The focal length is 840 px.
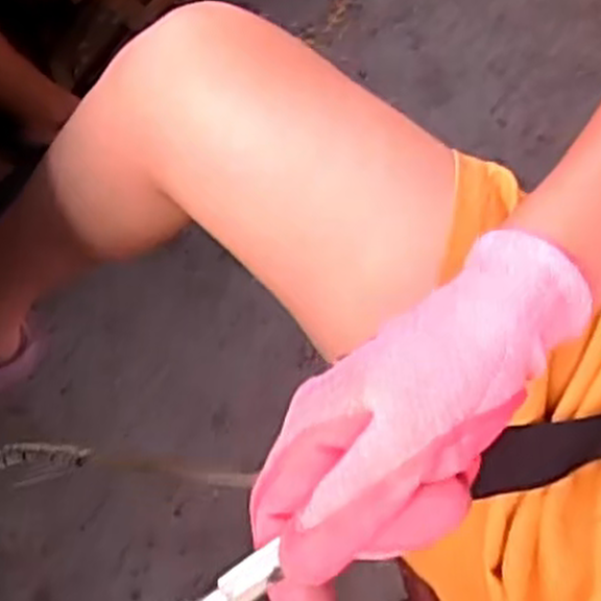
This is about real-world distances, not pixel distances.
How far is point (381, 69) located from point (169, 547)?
73.6 centimetres

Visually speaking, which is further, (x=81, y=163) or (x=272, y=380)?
(x=272, y=380)

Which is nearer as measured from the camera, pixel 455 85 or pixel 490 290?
pixel 490 290

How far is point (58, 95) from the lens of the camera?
0.932 meters

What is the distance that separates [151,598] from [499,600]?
523 mm

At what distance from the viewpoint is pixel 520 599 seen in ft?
1.330

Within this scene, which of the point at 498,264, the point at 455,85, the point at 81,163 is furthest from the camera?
the point at 455,85

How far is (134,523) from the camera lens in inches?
34.74

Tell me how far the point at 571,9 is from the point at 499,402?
3.916 feet

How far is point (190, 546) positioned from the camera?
2.917 ft

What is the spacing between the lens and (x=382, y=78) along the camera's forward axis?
123.1 centimetres

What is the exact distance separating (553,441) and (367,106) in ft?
0.643

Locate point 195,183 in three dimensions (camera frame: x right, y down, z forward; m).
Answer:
(-0.061, -0.068, 0.473)

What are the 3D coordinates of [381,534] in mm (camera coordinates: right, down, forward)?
(25, 74, 295)

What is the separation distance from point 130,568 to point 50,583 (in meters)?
0.078

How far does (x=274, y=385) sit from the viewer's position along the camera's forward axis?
0.946 m

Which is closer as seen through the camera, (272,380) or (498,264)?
(498,264)

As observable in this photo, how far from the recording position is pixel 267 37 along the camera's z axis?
460mm

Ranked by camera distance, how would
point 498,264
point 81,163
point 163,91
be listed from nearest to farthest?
point 498,264
point 163,91
point 81,163

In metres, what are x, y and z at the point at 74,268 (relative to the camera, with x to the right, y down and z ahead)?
(-0.167, -0.024, 0.607)

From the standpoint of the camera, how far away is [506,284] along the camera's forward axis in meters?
0.313

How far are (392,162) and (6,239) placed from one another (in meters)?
0.326

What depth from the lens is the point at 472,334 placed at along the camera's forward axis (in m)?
0.301
